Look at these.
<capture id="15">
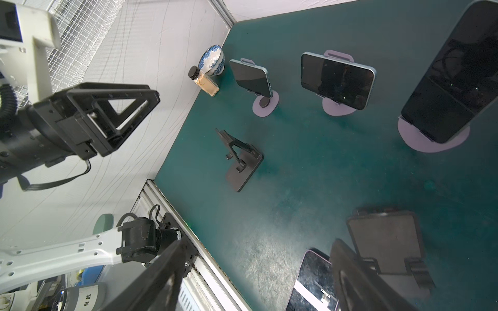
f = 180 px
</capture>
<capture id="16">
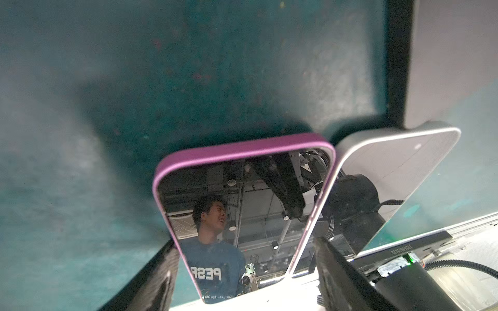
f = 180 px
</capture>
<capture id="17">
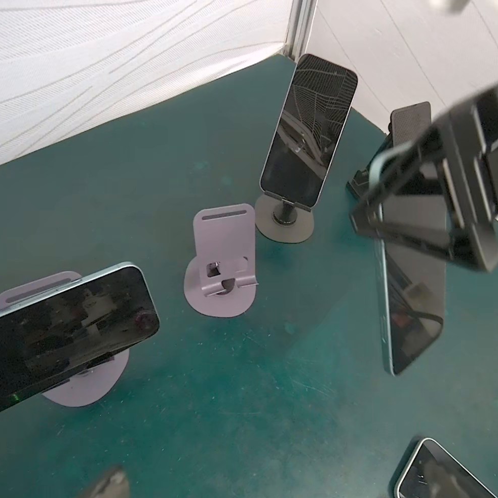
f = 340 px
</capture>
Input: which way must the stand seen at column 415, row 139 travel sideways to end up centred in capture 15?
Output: left
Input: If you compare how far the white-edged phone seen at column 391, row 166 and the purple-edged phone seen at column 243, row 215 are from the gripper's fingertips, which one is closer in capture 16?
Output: purple-edged phone
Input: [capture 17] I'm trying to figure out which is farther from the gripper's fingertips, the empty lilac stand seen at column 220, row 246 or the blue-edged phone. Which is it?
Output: empty lilac stand
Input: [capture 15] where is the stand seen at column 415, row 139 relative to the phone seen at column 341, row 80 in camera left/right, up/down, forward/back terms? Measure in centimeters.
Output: 12.1 to the right, 9.9 down and 1.3 back
